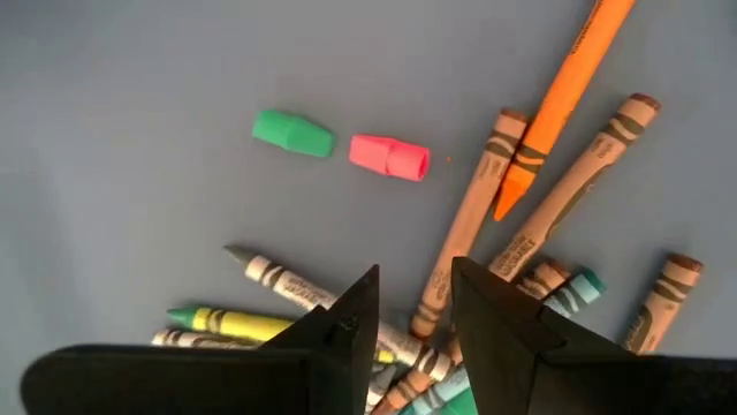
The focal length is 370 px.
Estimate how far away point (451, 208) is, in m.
0.125
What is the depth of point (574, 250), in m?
0.124
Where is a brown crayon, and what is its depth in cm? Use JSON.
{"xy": [676, 281], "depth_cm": 11.4}
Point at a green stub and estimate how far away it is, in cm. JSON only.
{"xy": [285, 130], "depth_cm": 11.5}
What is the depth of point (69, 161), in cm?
13.8
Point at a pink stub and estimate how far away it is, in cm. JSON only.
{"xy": [397, 159], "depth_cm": 11.4}
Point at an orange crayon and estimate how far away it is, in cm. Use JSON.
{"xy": [600, 28], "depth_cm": 9.9}
